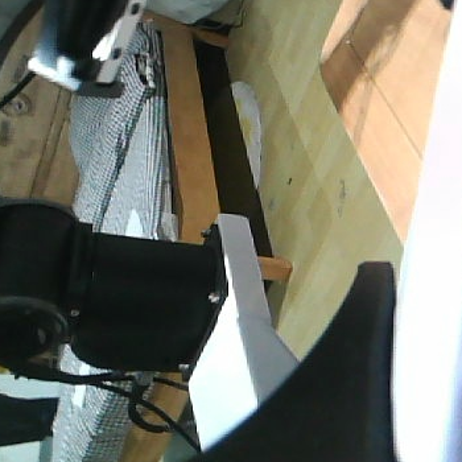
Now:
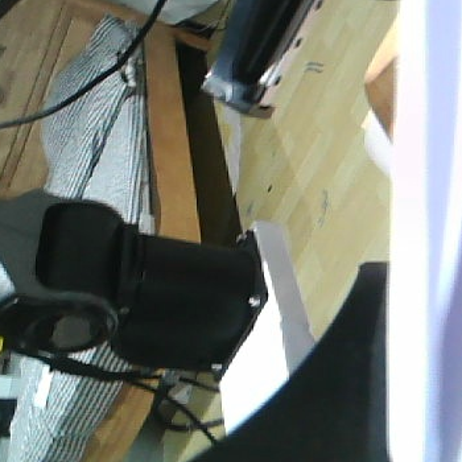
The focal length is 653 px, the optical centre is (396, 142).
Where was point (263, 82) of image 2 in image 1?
[97, 57]
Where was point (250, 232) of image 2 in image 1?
[215, 226]
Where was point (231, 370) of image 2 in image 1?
[198, 369]
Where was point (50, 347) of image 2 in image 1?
[1, 354]
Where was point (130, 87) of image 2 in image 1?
[149, 88]
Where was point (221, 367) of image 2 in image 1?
[188, 366]
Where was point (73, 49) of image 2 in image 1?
hidden
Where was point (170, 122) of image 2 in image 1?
[191, 120]
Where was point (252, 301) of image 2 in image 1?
[212, 297]
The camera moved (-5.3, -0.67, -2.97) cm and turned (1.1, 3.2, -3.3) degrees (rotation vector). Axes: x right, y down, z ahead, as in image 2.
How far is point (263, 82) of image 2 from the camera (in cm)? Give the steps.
Same point in image 1: (97, 57)
Lens distortion: small
Corrected for the turn = (97, 57) rotated by (-1.1, -3.2, 3.3) degrees = (58, 49)
Disparity in x = 58 - 263 = -205 px
Pixels from centre = 58 - 396 = -338 px
Depth = (focal length * move right - pixels from centre * move ahead) / disparity = (653 * (-5.3) - (-338) * (-2.97)) / (-205) = (-3460.9 - 1003.86) / (-205) = -4464.76 / (-205) = 21.8 cm
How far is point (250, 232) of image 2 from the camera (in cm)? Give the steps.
Same point in image 1: (215, 226)
Lens distortion: small
Corrected for the turn = (215, 226) rotated by (-1.1, -3.2, 3.3) degrees = (170, 229)
Disparity in x = 170 - 250 = -80 px
Pixels from centre = 170 - 396 = -226 px
Depth = (focal length * move right - pixels from centre * move ahead) / disparity = (653 * (-5.3) - (-226) * (-2.97)) / (-80) = (-3460.9 - 671.22) / (-80) = -4132.12 / (-80) = 51.7 cm
